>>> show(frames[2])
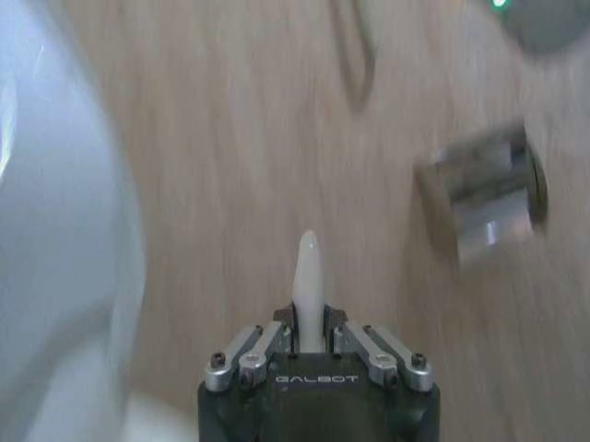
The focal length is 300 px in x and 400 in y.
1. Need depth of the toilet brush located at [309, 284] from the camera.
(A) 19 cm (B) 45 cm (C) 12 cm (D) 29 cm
(A) 19 cm
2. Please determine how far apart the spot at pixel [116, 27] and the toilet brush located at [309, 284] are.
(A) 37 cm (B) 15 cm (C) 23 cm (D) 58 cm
(D) 58 cm
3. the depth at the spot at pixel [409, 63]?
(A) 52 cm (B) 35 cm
(A) 52 cm
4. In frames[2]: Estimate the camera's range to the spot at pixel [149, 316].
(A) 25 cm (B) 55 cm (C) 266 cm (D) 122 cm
(B) 55 cm
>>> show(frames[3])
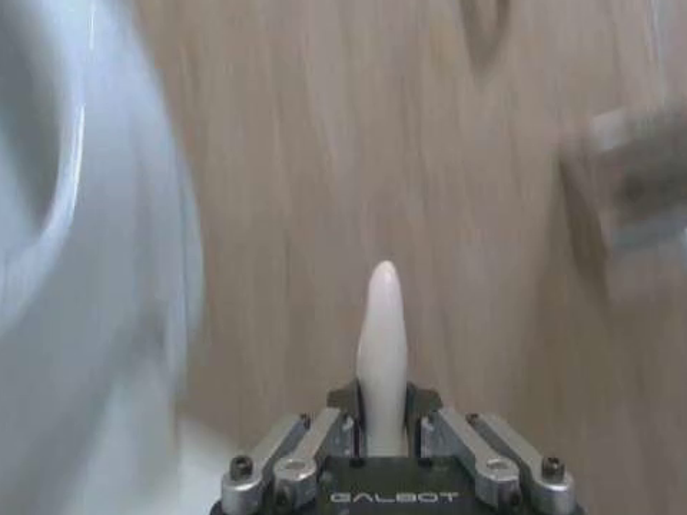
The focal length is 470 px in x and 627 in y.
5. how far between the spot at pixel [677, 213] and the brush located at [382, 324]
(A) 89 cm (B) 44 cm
(B) 44 cm
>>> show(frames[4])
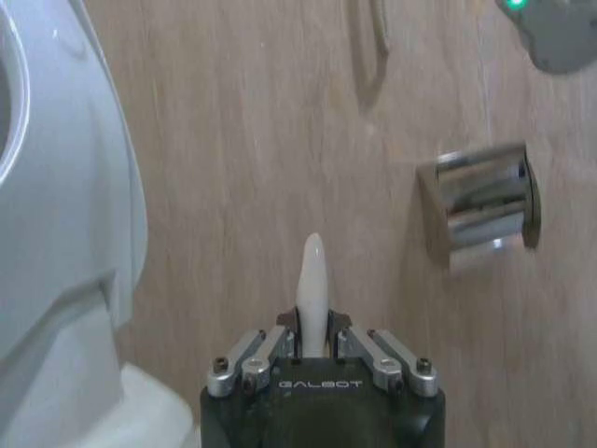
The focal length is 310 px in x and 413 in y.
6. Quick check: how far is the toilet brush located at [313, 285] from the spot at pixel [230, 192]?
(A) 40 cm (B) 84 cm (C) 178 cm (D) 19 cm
(A) 40 cm
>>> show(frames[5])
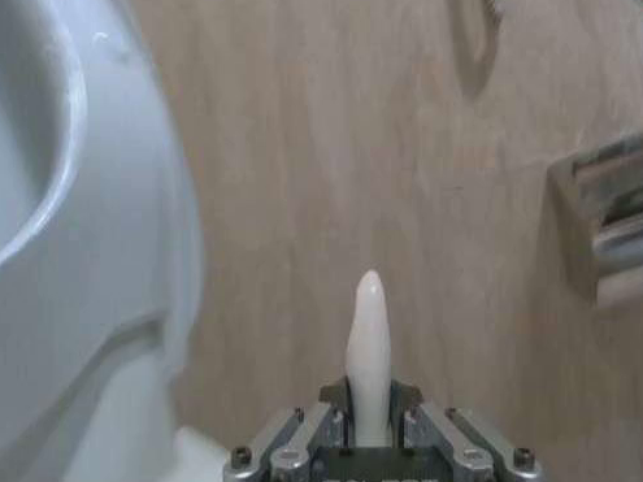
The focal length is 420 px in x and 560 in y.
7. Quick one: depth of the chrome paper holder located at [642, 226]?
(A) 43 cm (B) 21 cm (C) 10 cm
(A) 43 cm
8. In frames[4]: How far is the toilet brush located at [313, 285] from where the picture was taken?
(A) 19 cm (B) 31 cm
(A) 19 cm
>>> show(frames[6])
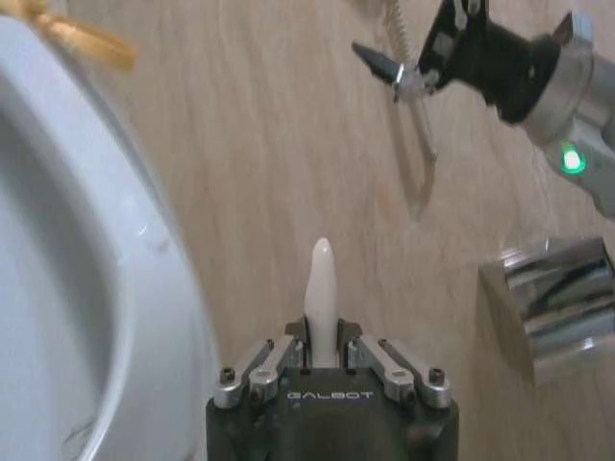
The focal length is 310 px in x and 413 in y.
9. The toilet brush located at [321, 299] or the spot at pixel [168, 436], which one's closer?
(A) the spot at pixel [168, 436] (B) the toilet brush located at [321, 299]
(B) the toilet brush located at [321, 299]
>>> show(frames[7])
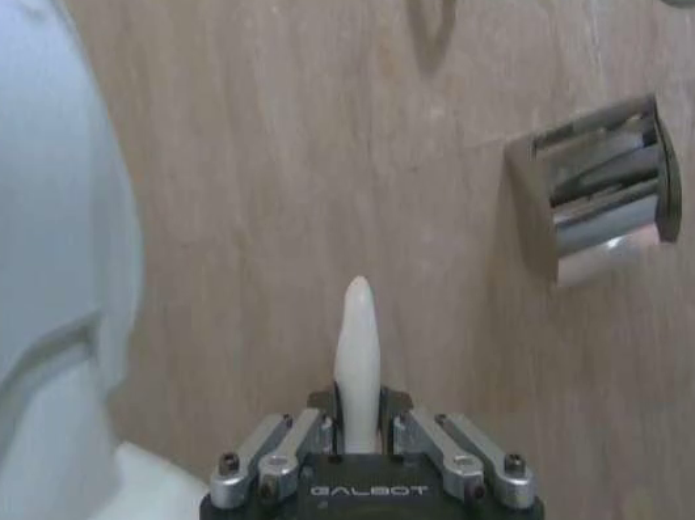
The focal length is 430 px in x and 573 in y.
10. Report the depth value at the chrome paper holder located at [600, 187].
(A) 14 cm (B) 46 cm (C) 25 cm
(B) 46 cm
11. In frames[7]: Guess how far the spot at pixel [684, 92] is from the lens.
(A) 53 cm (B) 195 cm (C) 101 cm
(A) 53 cm
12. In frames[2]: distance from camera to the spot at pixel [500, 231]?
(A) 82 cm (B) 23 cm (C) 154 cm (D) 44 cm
(D) 44 cm
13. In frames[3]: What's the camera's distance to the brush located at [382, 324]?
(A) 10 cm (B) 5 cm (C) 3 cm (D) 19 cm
(D) 19 cm
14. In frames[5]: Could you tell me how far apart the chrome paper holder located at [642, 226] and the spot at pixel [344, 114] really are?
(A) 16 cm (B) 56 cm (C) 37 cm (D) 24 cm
(C) 37 cm
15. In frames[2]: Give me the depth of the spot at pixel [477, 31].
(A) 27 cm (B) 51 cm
(B) 51 cm
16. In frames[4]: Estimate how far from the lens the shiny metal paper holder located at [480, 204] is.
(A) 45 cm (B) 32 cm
(A) 45 cm
